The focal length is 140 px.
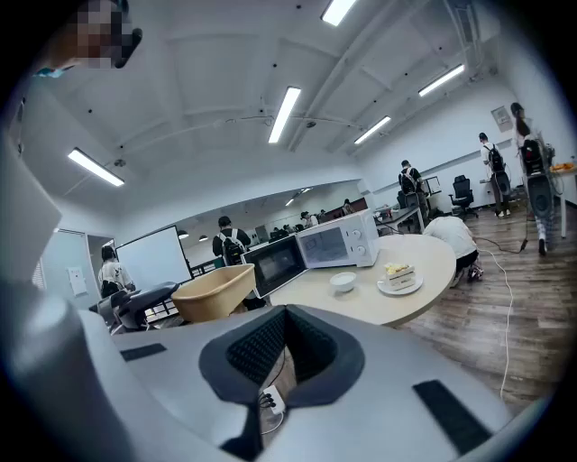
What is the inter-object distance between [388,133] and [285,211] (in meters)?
4.39

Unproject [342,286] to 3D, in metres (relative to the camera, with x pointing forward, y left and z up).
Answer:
(0.448, -0.187, -0.187)

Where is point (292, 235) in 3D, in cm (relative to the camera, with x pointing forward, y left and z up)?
(82.8, -2.0, -1.4)

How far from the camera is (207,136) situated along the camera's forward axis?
2324mm

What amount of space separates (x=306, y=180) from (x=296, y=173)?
356mm

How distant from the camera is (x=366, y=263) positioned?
558 millimetres

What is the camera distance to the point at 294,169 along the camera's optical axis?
368.9 centimetres

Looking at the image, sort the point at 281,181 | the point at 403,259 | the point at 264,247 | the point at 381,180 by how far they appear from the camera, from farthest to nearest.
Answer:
the point at 381,180 → the point at 281,181 → the point at 264,247 → the point at 403,259

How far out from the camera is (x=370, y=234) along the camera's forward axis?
574 millimetres

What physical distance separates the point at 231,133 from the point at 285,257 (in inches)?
126.28

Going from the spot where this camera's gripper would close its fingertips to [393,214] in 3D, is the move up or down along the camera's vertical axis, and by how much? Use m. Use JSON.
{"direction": "up", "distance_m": 0.367}

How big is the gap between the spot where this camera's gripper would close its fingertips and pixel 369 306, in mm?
369

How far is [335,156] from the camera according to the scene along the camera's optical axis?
14.156 feet

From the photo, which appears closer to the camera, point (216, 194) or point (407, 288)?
point (407, 288)

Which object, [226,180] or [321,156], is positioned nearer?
[226,180]

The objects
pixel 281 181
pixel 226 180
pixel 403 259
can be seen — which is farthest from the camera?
pixel 281 181

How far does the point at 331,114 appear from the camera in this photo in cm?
260.2

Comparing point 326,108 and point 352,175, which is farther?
point 352,175

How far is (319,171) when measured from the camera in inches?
157.49

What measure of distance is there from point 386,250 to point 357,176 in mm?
4956

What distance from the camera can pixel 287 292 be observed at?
2.101 feet

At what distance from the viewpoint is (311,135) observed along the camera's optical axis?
3.33 meters

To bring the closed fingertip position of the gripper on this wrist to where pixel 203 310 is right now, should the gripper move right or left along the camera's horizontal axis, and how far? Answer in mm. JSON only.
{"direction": "left", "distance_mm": 129}

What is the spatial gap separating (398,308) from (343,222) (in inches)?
16.32

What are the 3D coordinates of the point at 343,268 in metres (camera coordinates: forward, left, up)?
(0.678, -0.282, -0.183)

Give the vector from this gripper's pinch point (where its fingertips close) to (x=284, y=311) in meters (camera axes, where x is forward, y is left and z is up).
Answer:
(-0.007, -0.003, -0.009)

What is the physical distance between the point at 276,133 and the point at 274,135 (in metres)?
0.07
